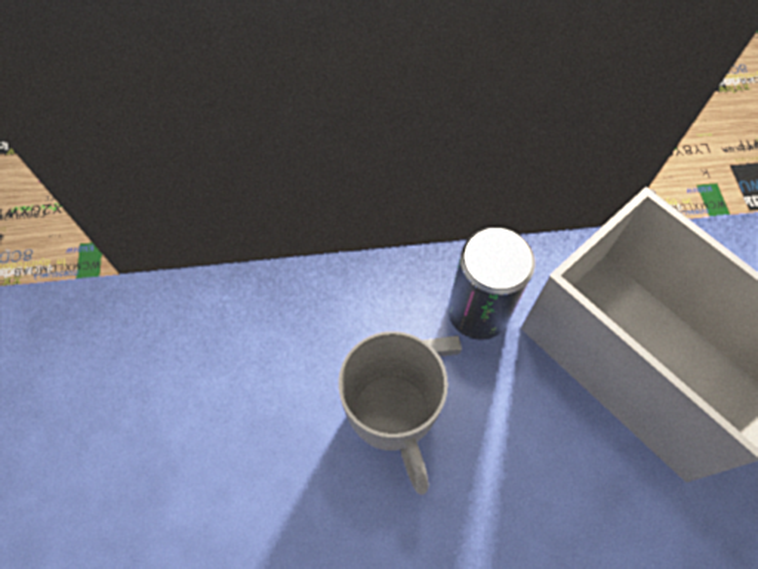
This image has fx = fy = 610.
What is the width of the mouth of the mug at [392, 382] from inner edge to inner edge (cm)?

8.5

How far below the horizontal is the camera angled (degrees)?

64

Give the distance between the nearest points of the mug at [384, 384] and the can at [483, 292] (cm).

6.4

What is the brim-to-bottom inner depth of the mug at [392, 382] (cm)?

10.1

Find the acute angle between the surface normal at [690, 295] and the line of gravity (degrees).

90

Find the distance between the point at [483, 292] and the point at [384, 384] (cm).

14.7

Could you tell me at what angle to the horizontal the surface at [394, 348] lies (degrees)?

87

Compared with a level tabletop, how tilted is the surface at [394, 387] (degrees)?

1

